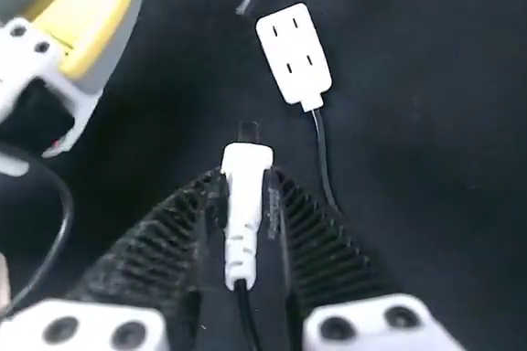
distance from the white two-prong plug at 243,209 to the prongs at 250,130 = 3cm
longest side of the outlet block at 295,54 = 6cm
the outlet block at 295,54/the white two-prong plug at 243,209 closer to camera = The white two-prong plug
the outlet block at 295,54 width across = 3cm
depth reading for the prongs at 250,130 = 15cm
